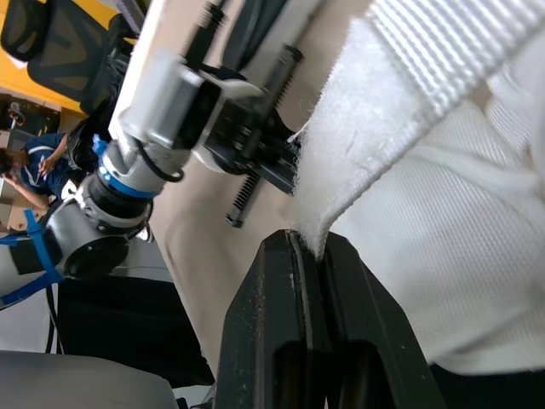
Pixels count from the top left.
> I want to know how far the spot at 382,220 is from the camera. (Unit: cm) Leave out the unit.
18.8
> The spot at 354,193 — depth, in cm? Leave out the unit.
6.5
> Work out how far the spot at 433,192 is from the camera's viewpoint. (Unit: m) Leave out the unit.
0.168
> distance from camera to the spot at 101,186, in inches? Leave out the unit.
11.6
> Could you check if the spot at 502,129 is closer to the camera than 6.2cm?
No.
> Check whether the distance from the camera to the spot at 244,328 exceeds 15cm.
No.
